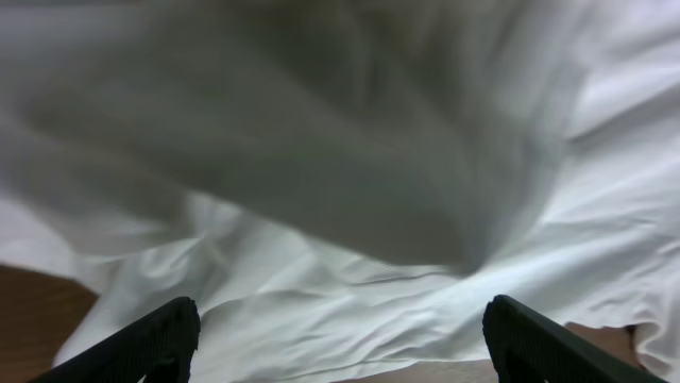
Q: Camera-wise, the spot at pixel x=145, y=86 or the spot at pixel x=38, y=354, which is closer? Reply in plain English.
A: From the camera's viewpoint, the closer of the spot at pixel x=145, y=86 and the spot at pixel x=38, y=354 is the spot at pixel x=145, y=86.
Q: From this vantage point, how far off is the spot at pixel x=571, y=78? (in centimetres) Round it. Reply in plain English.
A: From the viewpoint of this photo, the spot at pixel x=571, y=78 is 12 cm away.
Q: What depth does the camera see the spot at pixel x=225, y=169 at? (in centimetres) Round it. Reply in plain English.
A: The distance between the lens and the spot at pixel x=225, y=169 is 14 cm.
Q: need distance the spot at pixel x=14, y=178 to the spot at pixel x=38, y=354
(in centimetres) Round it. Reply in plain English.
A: The direct distance between the spot at pixel x=14, y=178 and the spot at pixel x=38, y=354 works out to 10 cm.
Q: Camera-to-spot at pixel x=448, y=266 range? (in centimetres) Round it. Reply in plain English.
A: The spot at pixel x=448, y=266 appears at a camera distance of 15 cm.
